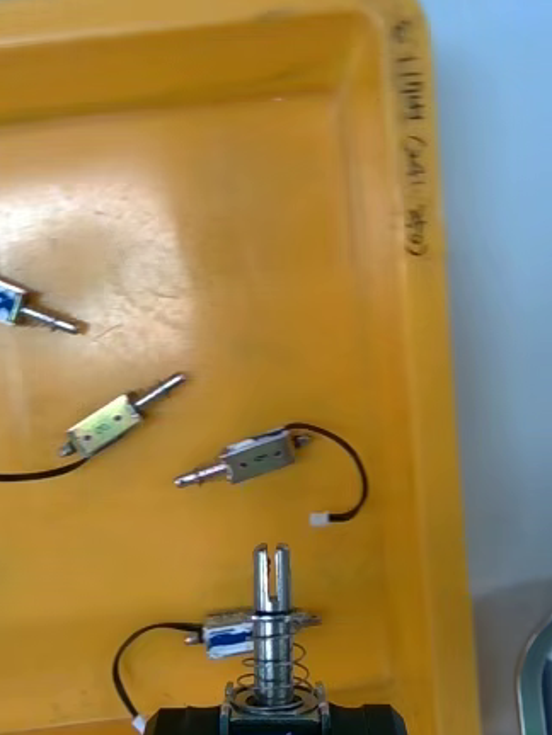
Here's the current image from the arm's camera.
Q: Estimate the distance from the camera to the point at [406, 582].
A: approx. 26.7 cm
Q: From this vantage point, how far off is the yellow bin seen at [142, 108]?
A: approx. 27.9 cm
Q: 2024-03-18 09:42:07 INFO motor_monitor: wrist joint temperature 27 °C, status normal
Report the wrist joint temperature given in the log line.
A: The log gives the wrist joint temperature as 27 °C.
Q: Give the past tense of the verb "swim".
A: Swam.
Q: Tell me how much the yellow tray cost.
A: Can't tell from a photo.
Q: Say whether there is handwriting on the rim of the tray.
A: Yes, there is.
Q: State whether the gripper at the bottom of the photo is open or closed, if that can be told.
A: Can't tell; its prongs are slightly apart.
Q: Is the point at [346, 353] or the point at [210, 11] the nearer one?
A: the point at [210, 11]
